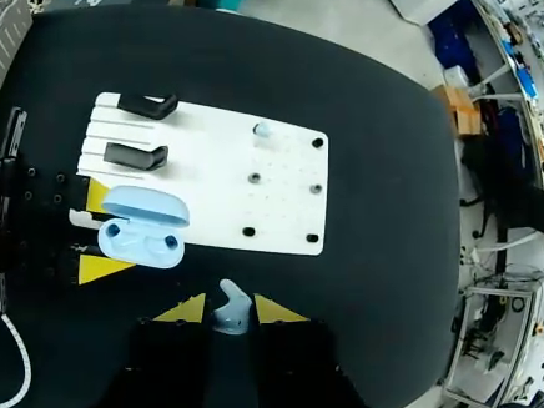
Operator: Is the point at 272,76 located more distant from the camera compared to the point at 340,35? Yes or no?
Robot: no
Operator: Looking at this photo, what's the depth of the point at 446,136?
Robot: 484 mm
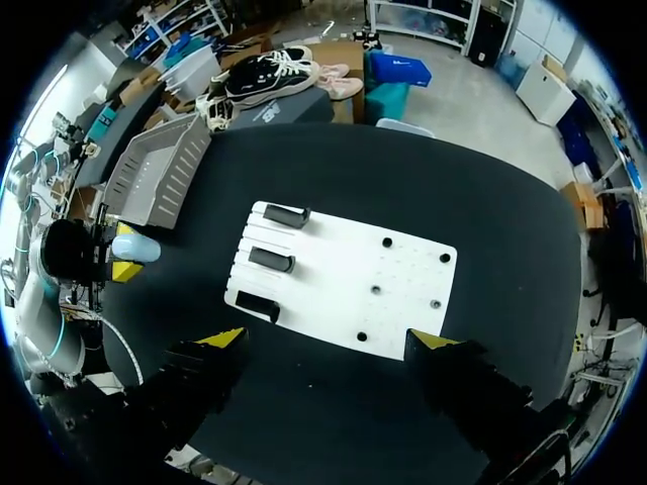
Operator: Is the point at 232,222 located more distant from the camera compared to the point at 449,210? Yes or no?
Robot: yes
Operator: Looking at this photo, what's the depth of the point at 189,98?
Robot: 1015 mm
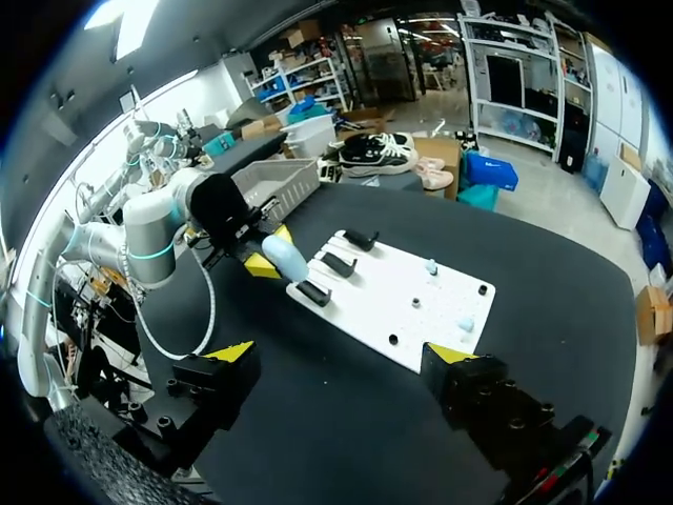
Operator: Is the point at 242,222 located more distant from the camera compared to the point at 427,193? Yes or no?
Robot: no
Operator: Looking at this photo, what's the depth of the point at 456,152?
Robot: 996 mm
